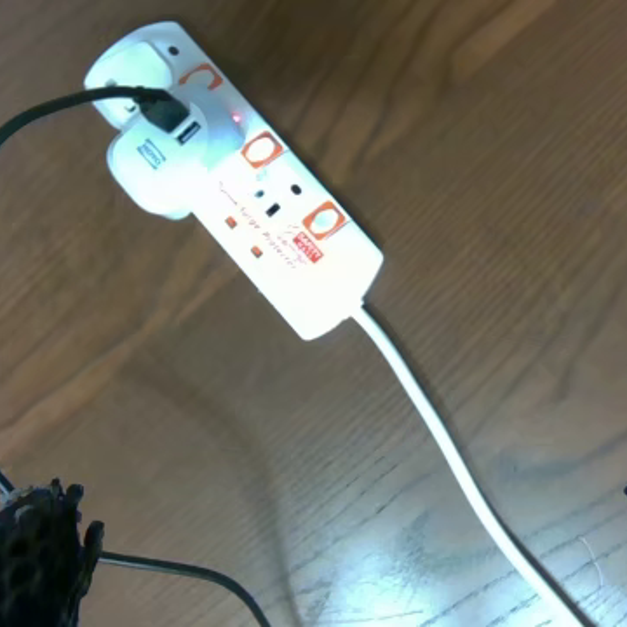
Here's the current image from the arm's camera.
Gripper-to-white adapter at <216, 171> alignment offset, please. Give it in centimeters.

left 6.9, up 1.3

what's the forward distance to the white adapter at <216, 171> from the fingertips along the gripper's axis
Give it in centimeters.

23.7

